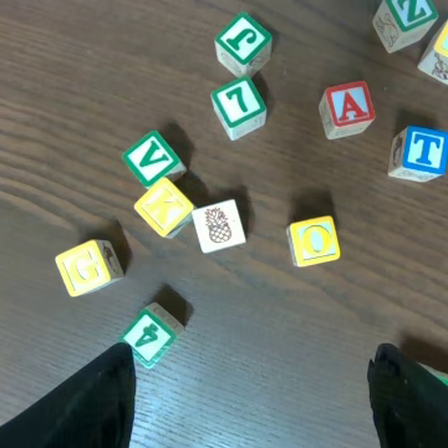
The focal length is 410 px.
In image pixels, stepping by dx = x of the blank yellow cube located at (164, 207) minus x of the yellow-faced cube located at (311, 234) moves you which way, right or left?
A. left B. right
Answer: A
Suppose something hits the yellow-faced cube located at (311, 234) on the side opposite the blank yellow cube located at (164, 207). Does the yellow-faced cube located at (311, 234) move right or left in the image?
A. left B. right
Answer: A
